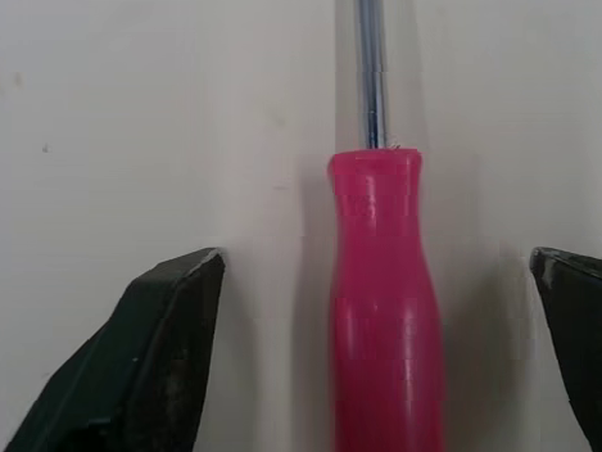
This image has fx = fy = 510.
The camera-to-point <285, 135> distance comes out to 10.9 cm.
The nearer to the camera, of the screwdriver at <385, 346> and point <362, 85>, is the screwdriver at <385, 346>.
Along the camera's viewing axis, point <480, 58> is 11.0 cm out.
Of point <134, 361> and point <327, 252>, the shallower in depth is point <134, 361>.
